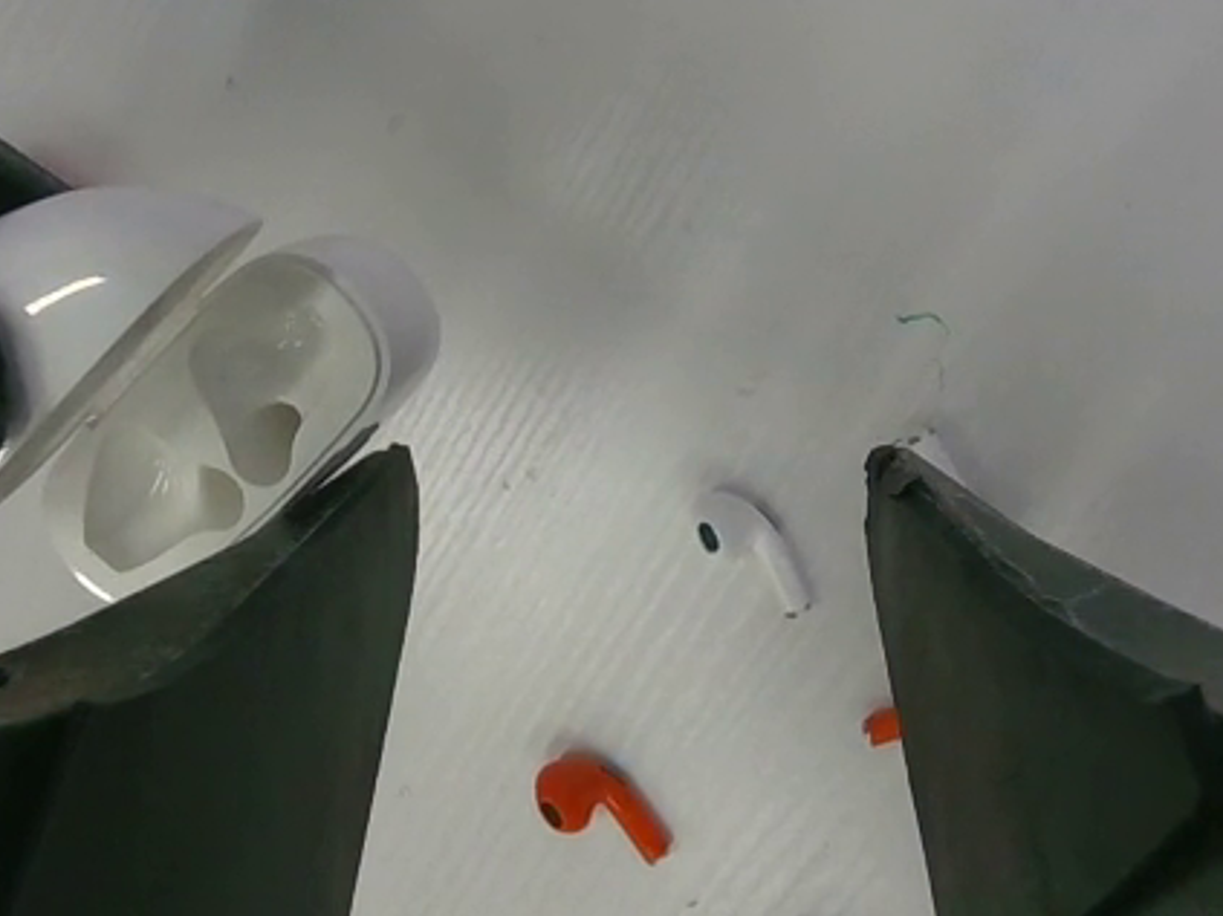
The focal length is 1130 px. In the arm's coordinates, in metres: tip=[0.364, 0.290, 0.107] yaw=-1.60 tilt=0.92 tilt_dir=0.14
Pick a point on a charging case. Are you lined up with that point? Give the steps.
Charging case: at (186, 388)
Spot straight below the gripper: (735, 424)
Gap right in the image ≈ -0.036 m
Gap up in the image ≈ 0.011 m
Image right, in the arm's axes = (cos(yaw), sin(yaw)) = (cos(-1.60), sin(-1.60)) = (-0.029, -1.000)
Image up, in the arm's axes = (-sin(yaw), cos(yaw)) = (1.000, -0.029)
Move = gap right × image right + gap up × image up = -0.036 × (-0.029, -1.000) + 0.011 × (1.000, -0.029) = (0.012, 0.036) m
Goal = tip + move = (0.364, 0.290) + (0.012, 0.036) = (0.376, 0.326) m
Distance to move = √(0.012² + 0.036²) = 0.038 m
Lined up (within 0.02 m)? 0.038 ≥ 0.02, so no
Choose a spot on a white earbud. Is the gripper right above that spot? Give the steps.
White earbud: at (732, 527)
Spot straight below the gripper: (735, 424)
Gap right in the image ≈ 0.001 m
Gap up in the image ≈ -0.021 m
Image right, in the arm's axes = (cos(yaw), sin(yaw)) = (cos(-1.60), sin(-1.60)) = (-0.029, -1.000)
Image up, in the arm's axes = (-sin(yaw), cos(yaw)) = (1.000, -0.029)
Move = gap right × image right + gap up × image up = 0.001 × (-0.029, -1.000) + (-0.021) × (1.000, -0.029) = (-0.021, 0.000) m
Goal = tip + move = (0.364, 0.290) + (-0.021, 0.000) = (0.343, 0.290) m
Distance to move = √((-0.021)² + 0.000²) = 0.021 m
Lined up (within 0.02 m)? 0.021 ≥ 0.02, so no
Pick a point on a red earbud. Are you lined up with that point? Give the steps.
Red earbud: at (579, 784)
Spot straight below the gripper: (735, 424)
Gap right in the image ≈ -0.033 m
Gap up in the image ≈ -0.078 m
Image right, in the arm's axes = (cos(yaw), sin(yaw)) = (cos(-1.60), sin(-1.60)) = (-0.029, -1.000)
Image up, in the arm's axes = (-sin(yaw), cos(yaw)) = (1.000, -0.029)
Move = gap right × image right + gap up × image up = -0.033 × (-0.029, -1.000) + (-0.078) × (1.000, -0.029) = (-0.077, 0.035) m
Goal = tip + move = (0.364, 0.290) + (-0.077, 0.035) = (0.287, 0.325) m
Distance to move = √((-0.077)² + 0.035²) = 0.085 m
Lined up (within 0.02 m)? 0.085 ≥ 0.02, so no
